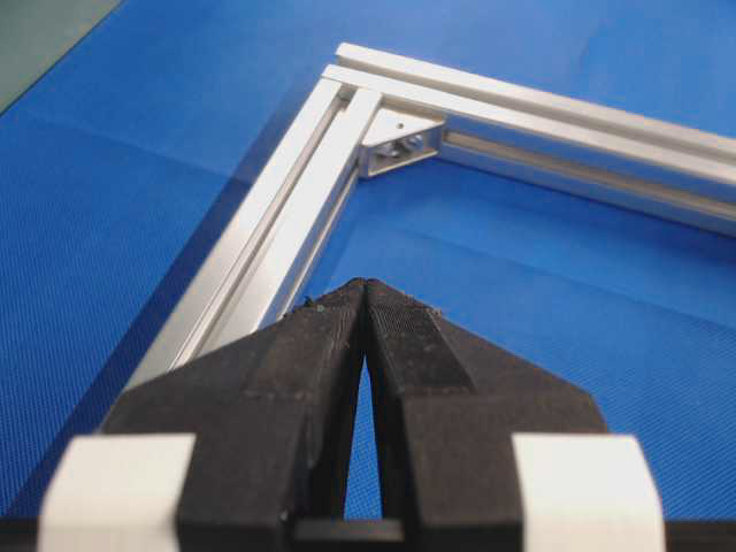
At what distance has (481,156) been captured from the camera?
11.43 inches

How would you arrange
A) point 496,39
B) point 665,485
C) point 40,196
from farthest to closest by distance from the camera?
point 496,39
point 40,196
point 665,485

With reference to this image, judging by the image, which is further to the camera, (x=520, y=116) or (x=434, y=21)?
(x=434, y=21)

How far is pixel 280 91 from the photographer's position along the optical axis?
33.2 centimetres

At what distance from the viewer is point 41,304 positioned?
9.62 inches

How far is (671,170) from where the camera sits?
0.27 m

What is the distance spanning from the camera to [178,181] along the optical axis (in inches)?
11.37

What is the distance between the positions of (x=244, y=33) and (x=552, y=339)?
0.22m

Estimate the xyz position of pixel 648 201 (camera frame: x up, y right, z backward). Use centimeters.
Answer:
(2.7, 11.4, -28.5)

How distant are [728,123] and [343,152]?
0.19m

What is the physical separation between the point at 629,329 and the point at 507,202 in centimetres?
7.0

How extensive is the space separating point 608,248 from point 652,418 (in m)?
0.07

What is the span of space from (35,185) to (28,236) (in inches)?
1.10

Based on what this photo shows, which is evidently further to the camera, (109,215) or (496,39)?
(496,39)

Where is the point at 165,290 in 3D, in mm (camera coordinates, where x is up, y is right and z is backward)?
(-7, -65, -252)

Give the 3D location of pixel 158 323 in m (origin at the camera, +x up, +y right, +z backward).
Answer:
(-0.017, -0.065, -0.241)

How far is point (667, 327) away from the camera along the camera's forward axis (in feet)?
0.83

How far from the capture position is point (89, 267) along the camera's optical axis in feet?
0.84

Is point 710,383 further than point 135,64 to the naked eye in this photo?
No

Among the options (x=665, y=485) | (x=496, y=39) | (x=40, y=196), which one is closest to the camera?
(x=665, y=485)

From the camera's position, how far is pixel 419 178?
0.29 meters

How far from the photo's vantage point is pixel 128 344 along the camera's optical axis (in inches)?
9.27

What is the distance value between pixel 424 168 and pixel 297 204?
70mm
